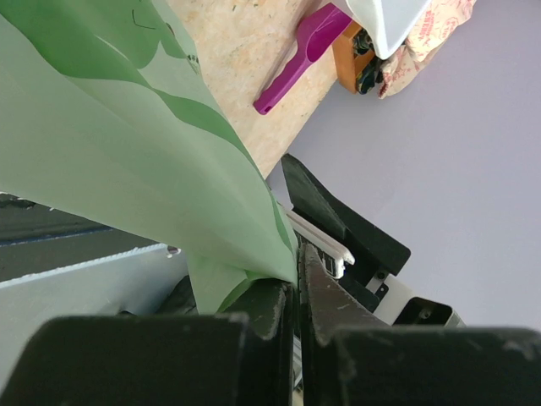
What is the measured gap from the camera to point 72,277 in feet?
1.633

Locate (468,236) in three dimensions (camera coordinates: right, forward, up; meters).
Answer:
(0.465, 0.821, -0.078)

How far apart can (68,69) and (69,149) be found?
0.065 ft

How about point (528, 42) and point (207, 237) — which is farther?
point (528, 42)

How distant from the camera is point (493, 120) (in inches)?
31.32

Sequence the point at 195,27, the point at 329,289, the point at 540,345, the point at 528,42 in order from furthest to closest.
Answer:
the point at 528,42
the point at 195,27
the point at 329,289
the point at 540,345

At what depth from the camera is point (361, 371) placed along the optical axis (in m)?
0.032

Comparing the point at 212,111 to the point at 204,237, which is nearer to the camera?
the point at 204,237

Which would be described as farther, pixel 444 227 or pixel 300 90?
pixel 444 227

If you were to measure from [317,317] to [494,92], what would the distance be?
3.014 ft

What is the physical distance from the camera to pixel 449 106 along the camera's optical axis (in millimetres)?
826

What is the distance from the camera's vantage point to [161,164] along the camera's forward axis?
99 millimetres

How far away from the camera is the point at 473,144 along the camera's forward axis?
811 millimetres

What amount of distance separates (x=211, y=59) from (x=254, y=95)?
146 millimetres

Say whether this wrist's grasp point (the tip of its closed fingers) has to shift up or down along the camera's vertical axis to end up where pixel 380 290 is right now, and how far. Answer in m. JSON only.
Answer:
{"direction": "down", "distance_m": 0.047}

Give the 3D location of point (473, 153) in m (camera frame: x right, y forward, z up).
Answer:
(0.473, 0.812, 0.115)

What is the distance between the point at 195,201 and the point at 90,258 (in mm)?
464

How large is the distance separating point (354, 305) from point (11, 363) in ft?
1.970

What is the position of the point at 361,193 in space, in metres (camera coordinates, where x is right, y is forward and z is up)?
(0.229, 0.903, 0.024)

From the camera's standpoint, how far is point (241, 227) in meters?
0.103

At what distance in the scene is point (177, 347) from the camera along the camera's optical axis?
0.107 ft

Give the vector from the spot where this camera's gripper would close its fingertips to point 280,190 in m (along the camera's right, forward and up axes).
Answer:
(0.016, 0.825, 0.052)

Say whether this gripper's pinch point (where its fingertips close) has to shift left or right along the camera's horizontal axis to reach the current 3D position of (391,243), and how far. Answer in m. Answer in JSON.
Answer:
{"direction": "right", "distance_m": 0.081}

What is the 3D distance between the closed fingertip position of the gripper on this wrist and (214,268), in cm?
4.9

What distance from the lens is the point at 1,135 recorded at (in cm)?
9.7

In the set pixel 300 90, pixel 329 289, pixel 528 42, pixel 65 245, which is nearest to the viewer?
pixel 329 289

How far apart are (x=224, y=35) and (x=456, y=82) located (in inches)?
24.84
